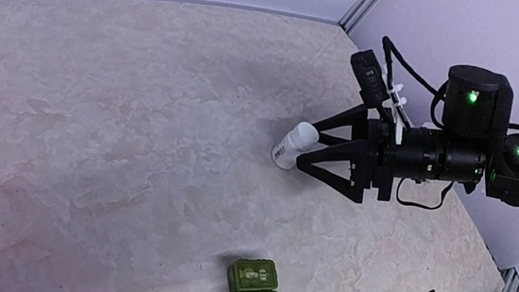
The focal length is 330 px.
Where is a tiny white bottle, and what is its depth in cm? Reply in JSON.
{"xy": [294, 143], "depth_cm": 37.2}
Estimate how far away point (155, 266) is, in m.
0.264
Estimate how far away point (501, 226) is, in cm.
61.7
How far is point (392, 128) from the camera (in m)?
0.322
